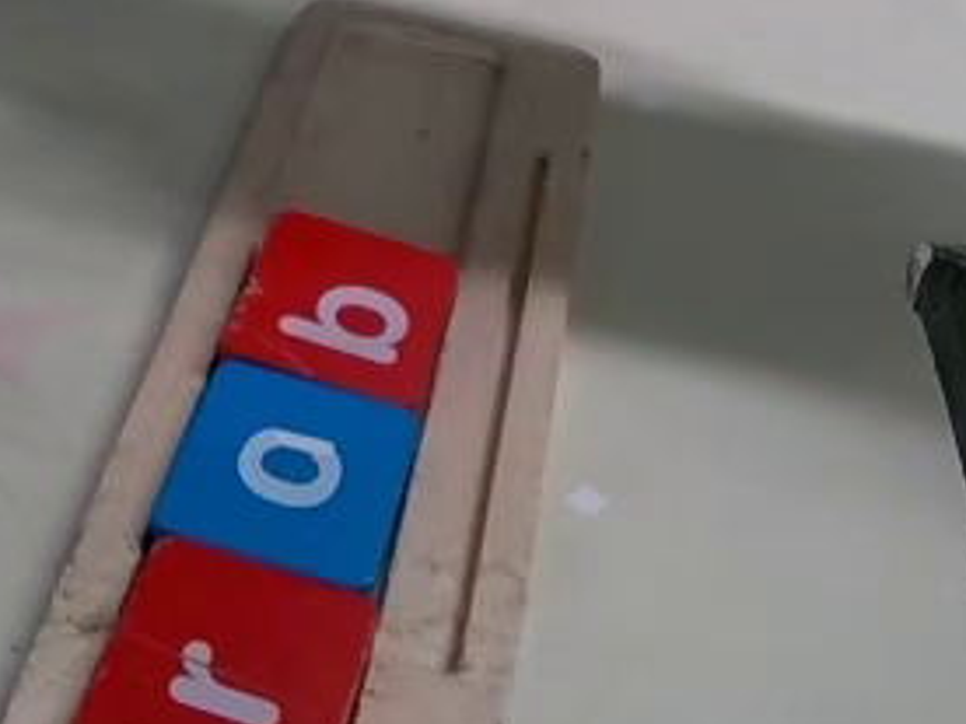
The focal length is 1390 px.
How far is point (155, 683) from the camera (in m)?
0.169
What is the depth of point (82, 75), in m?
0.264
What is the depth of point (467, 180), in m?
0.250
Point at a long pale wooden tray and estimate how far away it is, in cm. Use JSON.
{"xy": [439, 134], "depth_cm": 25.8}
